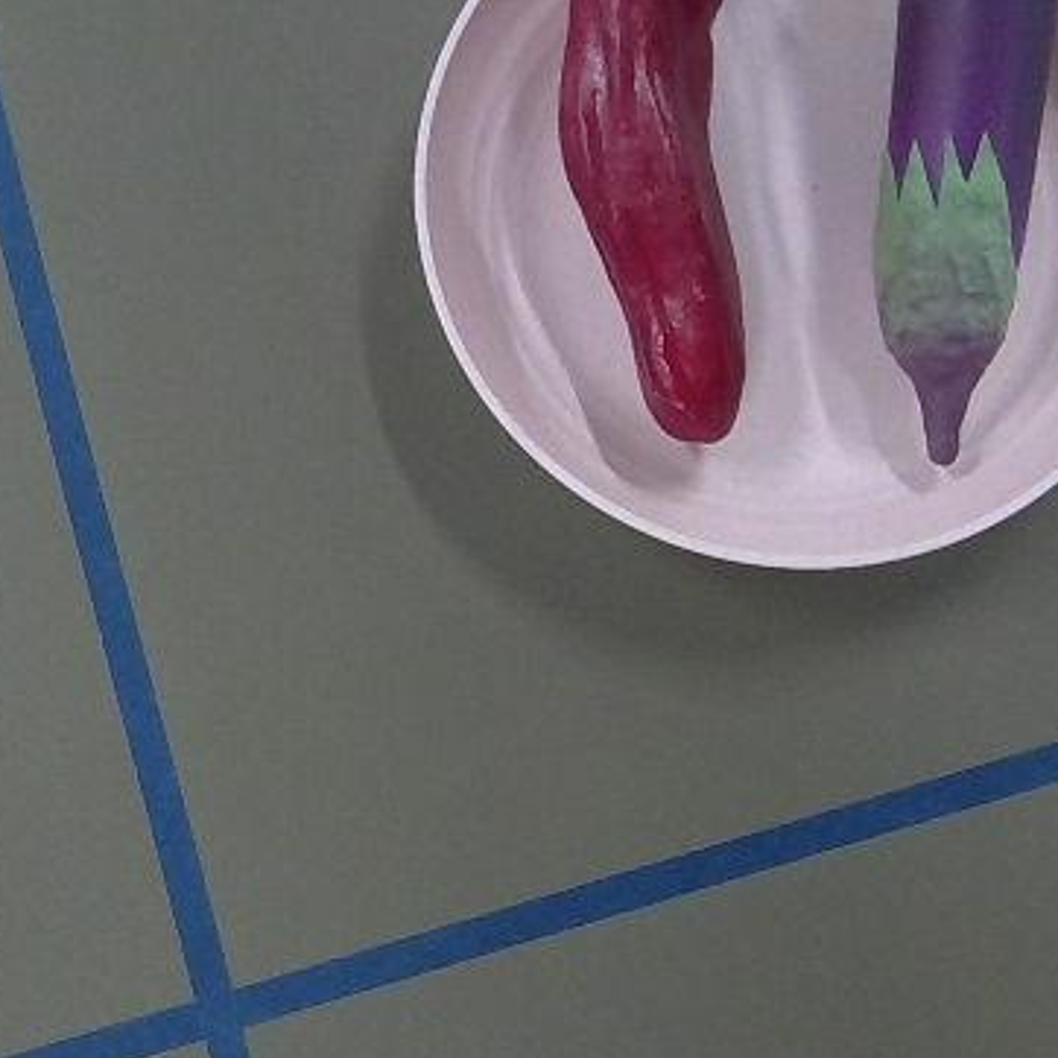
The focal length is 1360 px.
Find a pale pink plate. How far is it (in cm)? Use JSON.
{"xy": [816, 238], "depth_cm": 37.0}
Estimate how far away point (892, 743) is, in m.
0.36
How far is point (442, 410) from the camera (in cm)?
37.1
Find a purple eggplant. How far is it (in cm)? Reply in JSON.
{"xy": [977, 30], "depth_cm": 32.9}
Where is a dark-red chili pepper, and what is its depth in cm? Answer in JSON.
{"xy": [647, 162], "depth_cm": 33.6}
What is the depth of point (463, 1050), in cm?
35.1
